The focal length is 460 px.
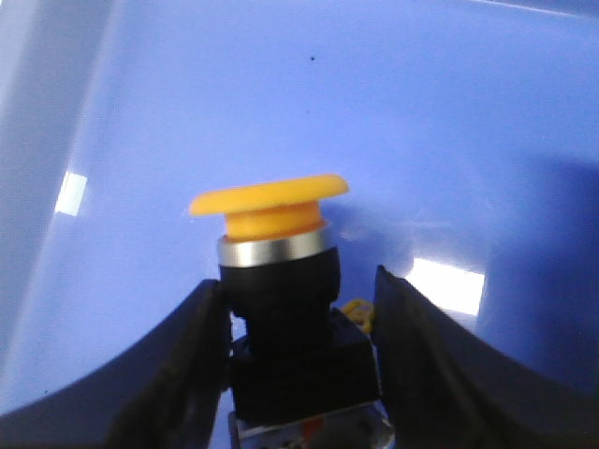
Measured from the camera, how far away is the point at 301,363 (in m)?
0.11

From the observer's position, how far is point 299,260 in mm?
107

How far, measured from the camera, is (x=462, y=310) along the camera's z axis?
6.44 inches

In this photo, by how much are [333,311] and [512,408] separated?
6.9 centimetres

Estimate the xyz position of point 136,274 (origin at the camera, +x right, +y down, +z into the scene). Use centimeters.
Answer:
(-6.5, 2.8, 18.2)

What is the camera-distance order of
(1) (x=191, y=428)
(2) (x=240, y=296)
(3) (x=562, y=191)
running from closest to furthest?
1. (1) (x=191, y=428)
2. (2) (x=240, y=296)
3. (3) (x=562, y=191)

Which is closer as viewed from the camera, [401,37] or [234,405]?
[234,405]

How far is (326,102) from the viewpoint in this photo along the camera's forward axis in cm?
18.2

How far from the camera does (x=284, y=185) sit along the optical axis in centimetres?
11.0

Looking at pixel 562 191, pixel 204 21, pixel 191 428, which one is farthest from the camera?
pixel 204 21

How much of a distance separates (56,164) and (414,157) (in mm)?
142

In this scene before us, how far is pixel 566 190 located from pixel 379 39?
0.09m

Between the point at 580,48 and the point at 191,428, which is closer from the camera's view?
the point at 191,428

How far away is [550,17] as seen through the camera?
0.569 feet

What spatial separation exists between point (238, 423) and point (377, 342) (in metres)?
0.04

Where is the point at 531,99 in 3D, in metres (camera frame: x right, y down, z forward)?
(0.085, -0.038, 0.171)

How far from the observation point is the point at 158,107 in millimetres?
191

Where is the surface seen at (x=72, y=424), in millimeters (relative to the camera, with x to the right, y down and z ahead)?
(-30, 29, 60)

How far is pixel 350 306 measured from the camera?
167mm

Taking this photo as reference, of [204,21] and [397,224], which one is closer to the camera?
[397,224]

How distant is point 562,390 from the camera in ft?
0.23

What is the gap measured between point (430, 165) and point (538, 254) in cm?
4.9

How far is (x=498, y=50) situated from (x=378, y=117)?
5.1 centimetres
